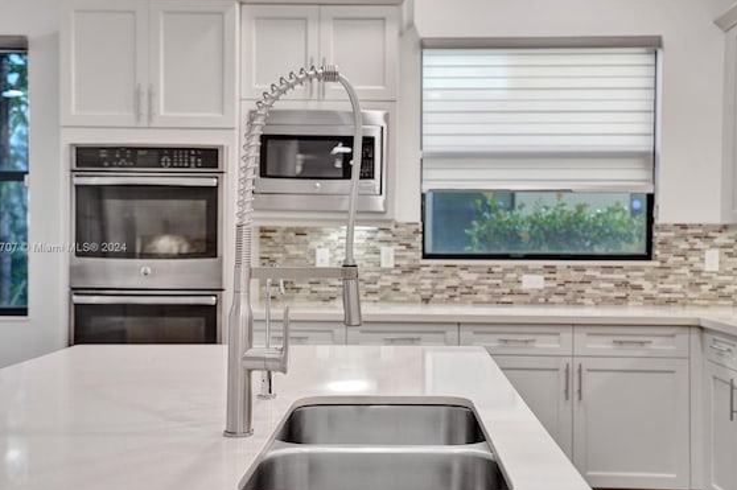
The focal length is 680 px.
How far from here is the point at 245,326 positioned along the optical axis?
1.19 m

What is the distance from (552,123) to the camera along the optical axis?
379cm

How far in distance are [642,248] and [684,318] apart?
0.80 m

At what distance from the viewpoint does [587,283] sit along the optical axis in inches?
147

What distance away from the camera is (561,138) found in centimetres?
378

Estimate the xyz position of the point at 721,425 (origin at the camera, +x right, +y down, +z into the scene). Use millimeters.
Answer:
(1521, 779, 2908)

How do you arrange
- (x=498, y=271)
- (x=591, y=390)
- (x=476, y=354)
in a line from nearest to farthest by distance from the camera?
(x=476, y=354) < (x=591, y=390) < (x=498, y=271)

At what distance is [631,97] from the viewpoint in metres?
3.75

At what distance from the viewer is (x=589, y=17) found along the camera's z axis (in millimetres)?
3733

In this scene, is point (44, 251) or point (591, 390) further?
point (44, 251)

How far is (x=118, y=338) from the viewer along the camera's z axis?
326 centimetres

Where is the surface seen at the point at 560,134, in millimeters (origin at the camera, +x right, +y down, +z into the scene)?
(1070, -618, 3784)

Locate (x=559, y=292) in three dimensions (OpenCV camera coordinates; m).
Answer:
(1.06, 0.26, 3.75)

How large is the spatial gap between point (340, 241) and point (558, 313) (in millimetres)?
1262

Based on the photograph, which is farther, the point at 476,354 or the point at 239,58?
the point at 239,58

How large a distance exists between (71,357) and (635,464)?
8.15 ft

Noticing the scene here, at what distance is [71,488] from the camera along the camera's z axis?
3.08ft

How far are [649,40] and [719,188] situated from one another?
884 millimetres

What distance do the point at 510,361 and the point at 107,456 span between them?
7.70 feet

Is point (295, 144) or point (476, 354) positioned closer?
point (476, 354)

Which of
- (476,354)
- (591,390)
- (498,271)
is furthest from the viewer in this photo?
(498,271)

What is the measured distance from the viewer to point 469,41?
3752 mm

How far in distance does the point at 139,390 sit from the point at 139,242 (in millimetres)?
1801
